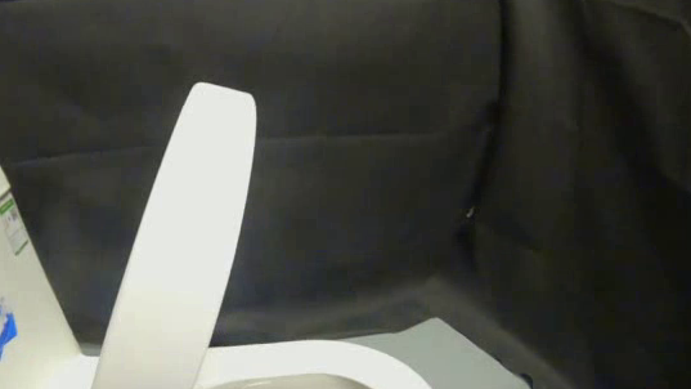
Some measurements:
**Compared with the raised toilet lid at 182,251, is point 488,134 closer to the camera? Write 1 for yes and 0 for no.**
0

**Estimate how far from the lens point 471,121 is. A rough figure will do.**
About 37 in

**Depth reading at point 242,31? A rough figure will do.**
About 27 in

